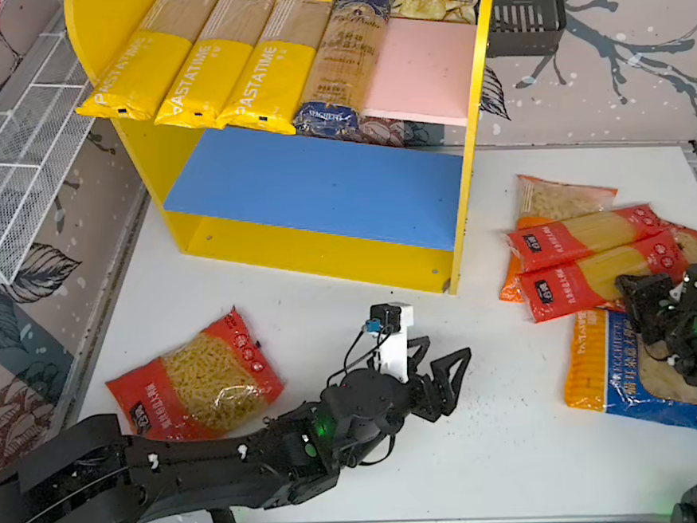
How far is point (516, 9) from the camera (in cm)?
96.6
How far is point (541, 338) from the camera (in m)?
0.941
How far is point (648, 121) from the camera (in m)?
1.228
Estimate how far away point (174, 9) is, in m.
0.827
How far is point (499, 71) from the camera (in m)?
1.151
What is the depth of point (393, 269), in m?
1.023
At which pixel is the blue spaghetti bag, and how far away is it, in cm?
(351, 53), 75.0 cm
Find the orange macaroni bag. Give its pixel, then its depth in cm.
(538, 200), 108.8 cm
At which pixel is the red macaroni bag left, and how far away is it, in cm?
(205, 387), 86.3 cm
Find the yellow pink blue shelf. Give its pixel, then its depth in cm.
(386, 200), 96.1 cm
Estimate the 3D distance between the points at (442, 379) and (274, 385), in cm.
31.4
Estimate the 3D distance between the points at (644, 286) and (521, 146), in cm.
48.4
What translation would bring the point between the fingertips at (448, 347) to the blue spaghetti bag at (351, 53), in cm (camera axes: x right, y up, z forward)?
-12.8, 38.8, -3.2
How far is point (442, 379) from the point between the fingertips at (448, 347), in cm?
9.4
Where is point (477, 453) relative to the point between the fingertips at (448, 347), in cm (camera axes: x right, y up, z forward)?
4.7, -17.1, 6.4
